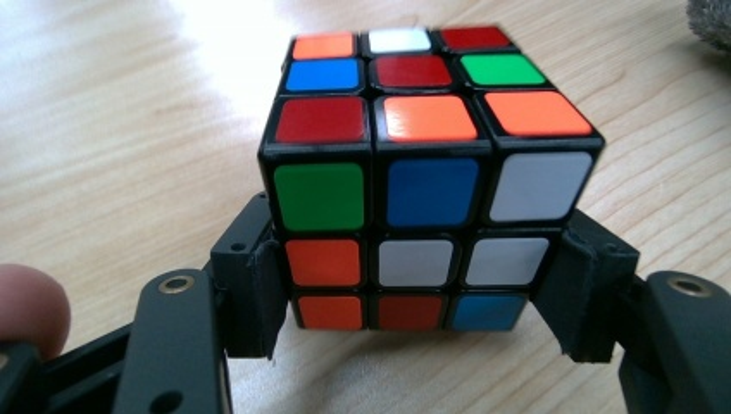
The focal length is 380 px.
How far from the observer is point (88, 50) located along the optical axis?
0.652 ft

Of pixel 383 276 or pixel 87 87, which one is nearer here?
pixel 383 276

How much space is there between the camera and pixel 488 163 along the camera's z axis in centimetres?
6.1

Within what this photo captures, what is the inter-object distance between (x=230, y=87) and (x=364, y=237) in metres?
0.138

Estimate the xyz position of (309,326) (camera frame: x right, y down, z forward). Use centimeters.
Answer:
(-1.4, 3.0, 9.3)

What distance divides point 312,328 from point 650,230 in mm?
114

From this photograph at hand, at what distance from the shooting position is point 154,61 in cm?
19.0

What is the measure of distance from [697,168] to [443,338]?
0.383ft

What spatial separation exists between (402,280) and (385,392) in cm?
4.1

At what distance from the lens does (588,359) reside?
0.072 metres

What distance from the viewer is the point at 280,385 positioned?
102mm

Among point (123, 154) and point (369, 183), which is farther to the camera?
point (123, 154)

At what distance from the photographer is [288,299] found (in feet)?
0.284

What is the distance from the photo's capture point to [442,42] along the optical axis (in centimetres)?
8.6

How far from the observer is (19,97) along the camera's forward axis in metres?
0.178

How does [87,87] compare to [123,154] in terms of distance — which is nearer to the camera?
[123,154]

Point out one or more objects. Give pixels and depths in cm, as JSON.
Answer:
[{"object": "wooden table", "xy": [121, 147], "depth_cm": 15.6}, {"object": "grey fuzzy cloth", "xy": [711, 21], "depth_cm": 16.0}, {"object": "cube", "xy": [423, 181], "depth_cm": 6.3}]

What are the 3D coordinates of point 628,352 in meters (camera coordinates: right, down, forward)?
(0.047, 0.026, 0.066)
